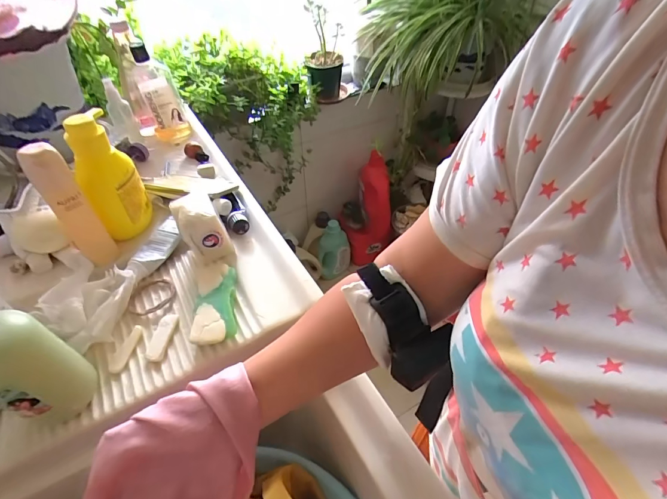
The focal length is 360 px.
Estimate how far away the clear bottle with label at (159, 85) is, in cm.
71.8
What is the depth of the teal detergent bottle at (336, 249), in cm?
171.4
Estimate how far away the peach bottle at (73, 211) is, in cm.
45.6
